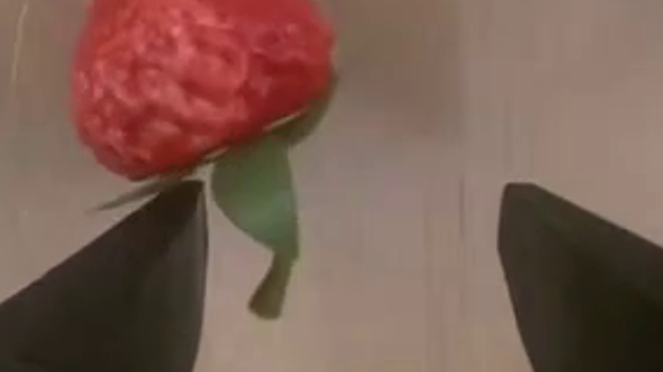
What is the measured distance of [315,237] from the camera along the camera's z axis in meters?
0.12

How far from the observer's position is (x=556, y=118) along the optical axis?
0.12 m

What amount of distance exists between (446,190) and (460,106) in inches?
0.58

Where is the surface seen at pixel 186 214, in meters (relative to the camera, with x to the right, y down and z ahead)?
(-0.018, 0.003, 0.095)

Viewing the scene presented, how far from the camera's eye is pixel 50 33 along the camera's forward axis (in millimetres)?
97

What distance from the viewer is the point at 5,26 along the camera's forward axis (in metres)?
0.10

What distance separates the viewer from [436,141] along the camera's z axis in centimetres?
11.8

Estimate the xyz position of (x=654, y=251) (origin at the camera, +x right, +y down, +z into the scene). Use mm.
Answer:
(35, 7, 86)

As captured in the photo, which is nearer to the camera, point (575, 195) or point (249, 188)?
point (249, 188)

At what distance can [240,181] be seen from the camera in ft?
0.27

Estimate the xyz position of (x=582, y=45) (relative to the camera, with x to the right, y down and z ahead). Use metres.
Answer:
(0.037, -0.021, 0.114)

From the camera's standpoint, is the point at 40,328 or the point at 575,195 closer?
the point at 40,328

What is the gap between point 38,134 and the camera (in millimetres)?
104

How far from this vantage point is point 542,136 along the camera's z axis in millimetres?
121

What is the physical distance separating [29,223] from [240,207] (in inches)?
1.79

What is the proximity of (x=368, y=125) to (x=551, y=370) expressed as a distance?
0.04 m

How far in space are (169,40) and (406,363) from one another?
89 millimetres

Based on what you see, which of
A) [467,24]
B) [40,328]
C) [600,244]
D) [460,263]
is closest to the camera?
[40,328]

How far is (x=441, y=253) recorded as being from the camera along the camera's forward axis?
12.9cm

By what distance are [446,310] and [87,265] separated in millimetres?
74

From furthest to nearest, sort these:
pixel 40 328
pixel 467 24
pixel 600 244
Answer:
pixel 467 24 → pixel 600 244 → pixel 40 328

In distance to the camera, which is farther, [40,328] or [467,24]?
[467,24]

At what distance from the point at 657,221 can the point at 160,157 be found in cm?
9.4
